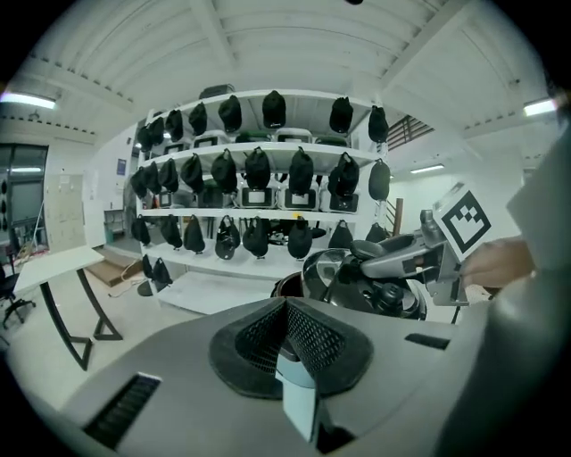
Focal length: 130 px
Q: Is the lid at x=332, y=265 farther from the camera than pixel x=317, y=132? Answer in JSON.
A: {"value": false}
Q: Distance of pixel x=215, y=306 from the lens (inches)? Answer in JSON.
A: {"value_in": 40.9}
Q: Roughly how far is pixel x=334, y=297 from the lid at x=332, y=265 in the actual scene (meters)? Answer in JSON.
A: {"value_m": 0.074}
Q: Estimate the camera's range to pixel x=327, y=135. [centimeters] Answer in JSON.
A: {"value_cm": 120.4}
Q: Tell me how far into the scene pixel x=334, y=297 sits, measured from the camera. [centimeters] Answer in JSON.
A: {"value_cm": 16.3}
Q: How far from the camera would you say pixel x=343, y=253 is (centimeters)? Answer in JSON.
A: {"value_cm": 25.0}
